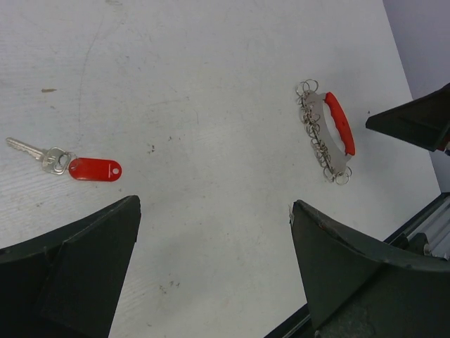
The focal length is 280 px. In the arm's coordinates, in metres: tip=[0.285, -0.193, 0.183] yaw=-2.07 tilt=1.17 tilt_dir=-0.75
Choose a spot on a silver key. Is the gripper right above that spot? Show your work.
Silver key: pixel (55, 158)
Going straight down, the gripper lands at: (139, 216)
Error right in the image ≈ -0.084 m
Error up in the image ≈ 0.050 m
Image right, in the arm's axes = (cos(yaw), sin(yaw)) = (cos(-2.07), sin(-2.07)) = (-0.479, -0.878)
Image up, in the arm's axes = (-sin(yaw), cos(yaw)) = (0.878, -0.479)
Move = error right × image right + error up × image up = -0.084 × (-0.479, -0.878) + 0.050 × (0.878, -0.479) = (0.084, 0.050) m
Target = tip + move = (0.285, -0.193) + (0.084, 0.050) = (0.369, -0.143) m
Distance to move = √(0.084² + 0.050²) = 0.098 m
Lined up (within 0.02 m)? 0.098 ≥ 0.02, so no
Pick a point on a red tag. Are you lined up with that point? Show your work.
Red tag: pixel (88, 169)
Going straight down, the gripper lands at: (139, 216)
Error right in the image ≈ -0.054 m
Error up in the image ≈ 0.043 m
Image right, in the arm's axes = (cos(yaw), sin(yaw)) = (cos(-2.07), sin(-2.07)) = (-0.479, -0.878)
Image up, in the arm's axes = (-sin(yaw), cos(yaw)) = (0.878, -0.479)
Move = error right × image right + error up × image up = -0.054 × (-0.479, -0.878) + 0.043 × (0.878, -0.479) = (0.064, 0.027) m
Target = tip + move = (0.285, -0.193) + (0.064, 0.027) = (0.349, -0.166) m
Distance to move = √(0.064² + 0.027²) = 0.069 m
Lined up (within 0.02 m)? 0.069 ≥ 0.02, so no
